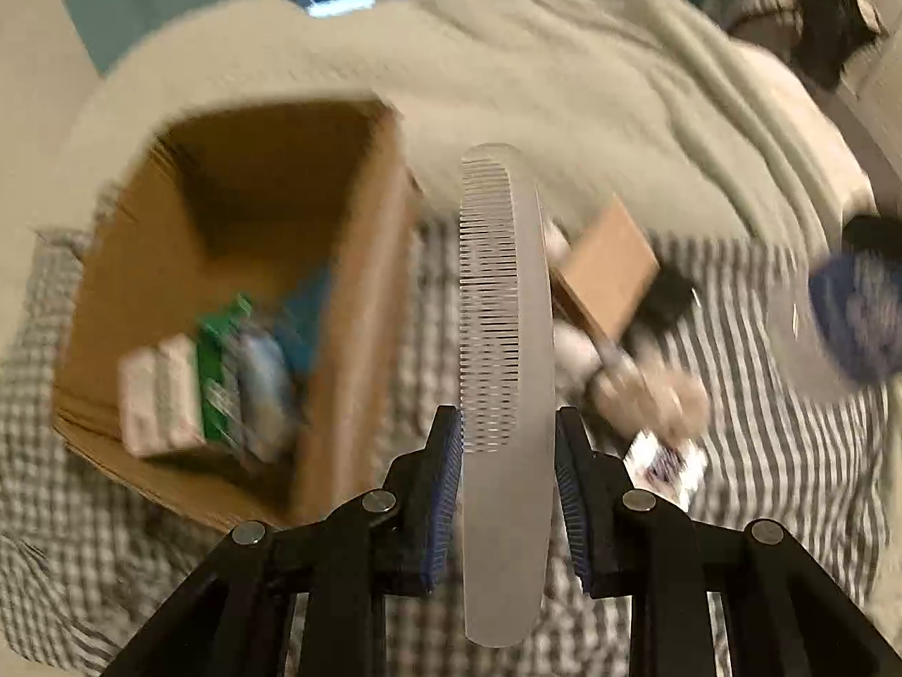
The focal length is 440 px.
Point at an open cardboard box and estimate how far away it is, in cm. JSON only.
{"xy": [353, 278], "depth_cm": 21.6}
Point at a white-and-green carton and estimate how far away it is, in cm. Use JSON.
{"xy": [169, 391], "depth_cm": 23.1}
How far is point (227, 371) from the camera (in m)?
0.28
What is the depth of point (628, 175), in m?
0.42
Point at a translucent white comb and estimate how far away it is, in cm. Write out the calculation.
Position in the image: (504, 362)
Opposite edges: (459, 396), (555, 396)
Apparent span = 555 - 459 = 96 px
Real span ≈ 2.8 cm
Depth = focal length · real span / apparent span = 440 · 2.8 / 96 = 12.8 cm
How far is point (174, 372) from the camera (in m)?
0.24
